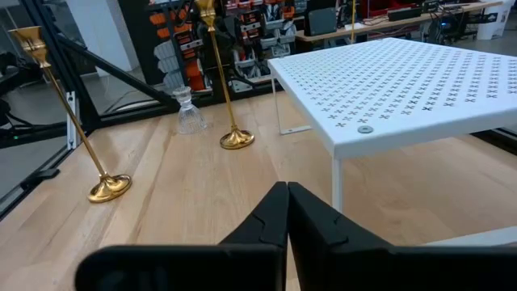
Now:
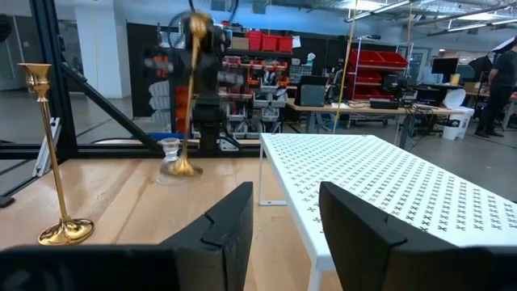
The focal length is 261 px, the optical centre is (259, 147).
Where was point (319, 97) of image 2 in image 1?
[330, 21]
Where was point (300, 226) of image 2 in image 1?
[316, 126]
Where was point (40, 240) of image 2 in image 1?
[90, 197]
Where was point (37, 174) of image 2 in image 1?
[71, 147]
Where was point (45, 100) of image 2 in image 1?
[48, 65]
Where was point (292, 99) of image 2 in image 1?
[302, 31]
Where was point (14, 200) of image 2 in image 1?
[59, 171]
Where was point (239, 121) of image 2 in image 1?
[250, 66]
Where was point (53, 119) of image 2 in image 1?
[69, 93]
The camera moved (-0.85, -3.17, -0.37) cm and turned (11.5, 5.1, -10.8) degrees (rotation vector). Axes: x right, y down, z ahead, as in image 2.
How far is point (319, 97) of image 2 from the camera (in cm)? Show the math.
In image 1: (330, 21)
Lens distortion: small
Corrected for the turn = (330, 21) rotated by (-11.5, -5.1, 10.8) degrees = (317, 94)
Parallax in y = 94 - 97 = -3 px, too small to triangulate
Estimated depth ≈ 237.9 cm
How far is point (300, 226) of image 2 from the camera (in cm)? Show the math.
In image 1: (316, 126)
Lens distortion: small
Corrected for the turn = (316, 126) rotated by (-11.5, -5.1, 10.8) degrees = (290, 187)
Parallax in y = 187 - 226 = -39 px
Pixels from centre = 187 - 147 = 40 px
Depth = (focal length * move down - pixels from centre * move ahead) / parallax = (261 * (-3.17) - 40 * (-0.37)) / (-39) = (-827.37 - (-14.8)) / (-39) = -812.57 / (-39) = 20.8 cm
